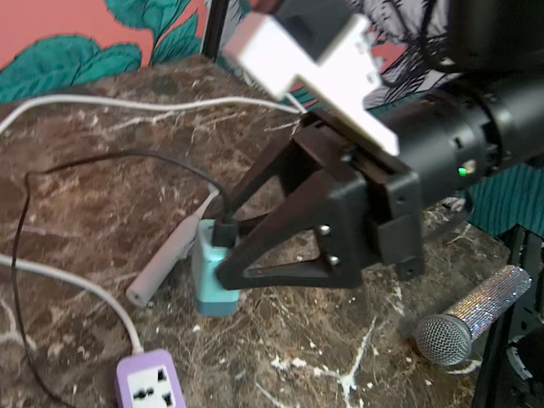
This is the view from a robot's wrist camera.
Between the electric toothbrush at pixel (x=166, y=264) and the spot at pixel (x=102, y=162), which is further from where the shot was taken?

the spot at pixel (x=102, y=162)

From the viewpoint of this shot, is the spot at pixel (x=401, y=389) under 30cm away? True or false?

false

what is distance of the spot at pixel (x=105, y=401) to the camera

26.2cm

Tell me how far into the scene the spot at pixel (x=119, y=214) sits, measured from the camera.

41.0cm

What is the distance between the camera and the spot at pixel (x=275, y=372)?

34.6cm

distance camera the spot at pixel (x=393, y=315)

46.0cm

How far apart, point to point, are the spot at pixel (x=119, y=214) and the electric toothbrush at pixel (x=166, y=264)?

10.4cm

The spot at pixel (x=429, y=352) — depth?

41.4cm

